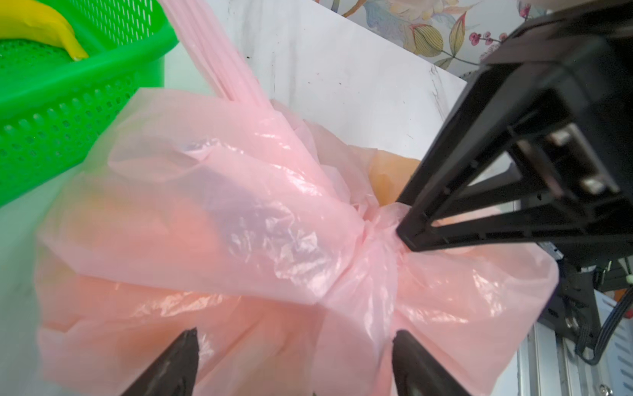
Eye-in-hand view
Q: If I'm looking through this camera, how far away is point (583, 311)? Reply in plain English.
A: Maybe 0.275 metres.
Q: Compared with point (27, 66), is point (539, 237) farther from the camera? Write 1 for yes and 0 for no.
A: 0
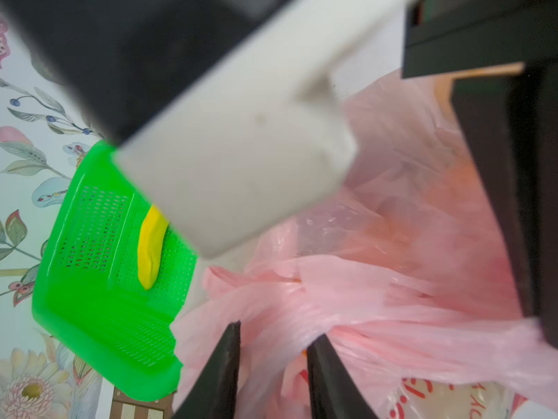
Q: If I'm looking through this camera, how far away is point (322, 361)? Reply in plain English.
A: Maybe 0.073 metres.
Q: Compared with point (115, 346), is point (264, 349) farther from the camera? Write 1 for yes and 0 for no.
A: 0
